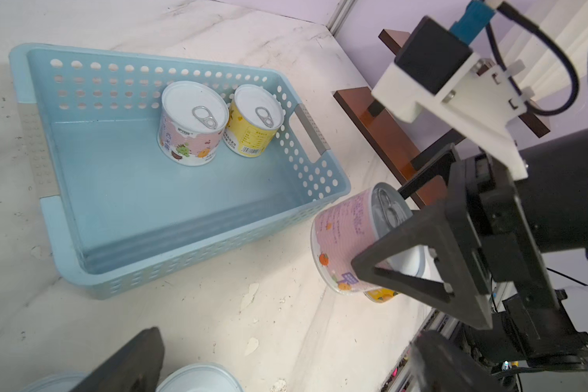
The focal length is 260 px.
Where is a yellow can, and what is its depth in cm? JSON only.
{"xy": [255, 119], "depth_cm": 35.2}
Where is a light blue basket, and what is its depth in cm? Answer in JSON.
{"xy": [140, 214], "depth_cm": 28.1}
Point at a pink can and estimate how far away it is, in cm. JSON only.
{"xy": [195, 110], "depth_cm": 31.0}
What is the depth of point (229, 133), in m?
0.373
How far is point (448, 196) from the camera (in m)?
0.140
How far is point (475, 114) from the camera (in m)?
0.140
